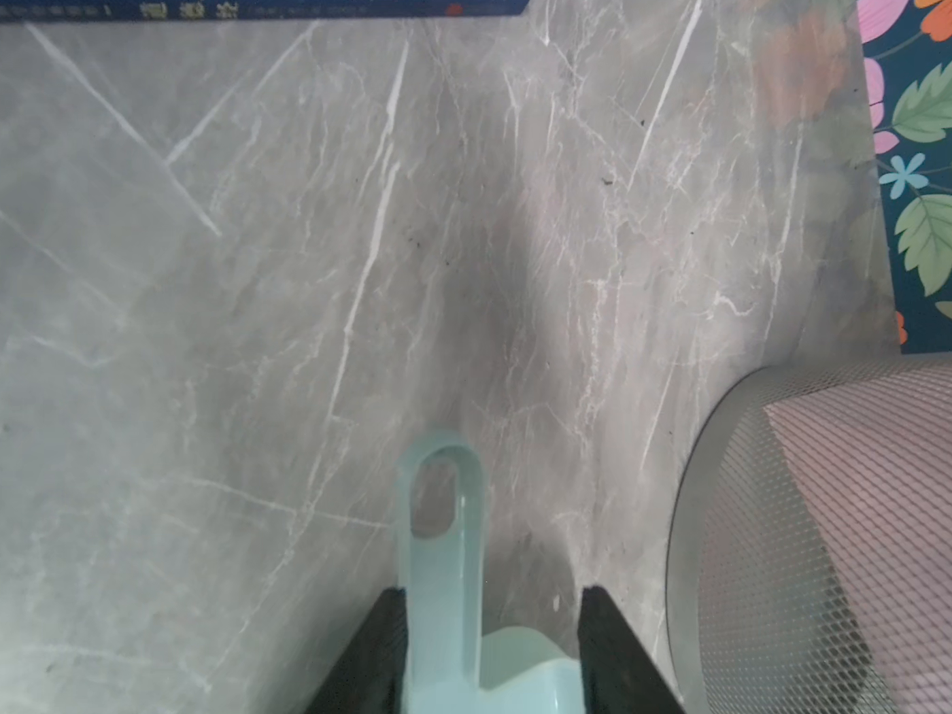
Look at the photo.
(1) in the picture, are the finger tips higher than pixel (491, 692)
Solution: Yes.
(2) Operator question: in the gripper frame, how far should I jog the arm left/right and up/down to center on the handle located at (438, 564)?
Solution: Left by 0.7 in, down by 1.8 in.
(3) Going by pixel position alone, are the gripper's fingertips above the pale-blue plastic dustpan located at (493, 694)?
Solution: Yes.
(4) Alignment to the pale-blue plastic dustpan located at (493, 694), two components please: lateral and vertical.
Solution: Right by 0.0 in, down by 3.3 in.
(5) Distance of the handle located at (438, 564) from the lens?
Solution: 6.3 in.
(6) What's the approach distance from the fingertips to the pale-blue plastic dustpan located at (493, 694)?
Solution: 1.3 in.
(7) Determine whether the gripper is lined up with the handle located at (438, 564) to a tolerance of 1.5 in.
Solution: No.
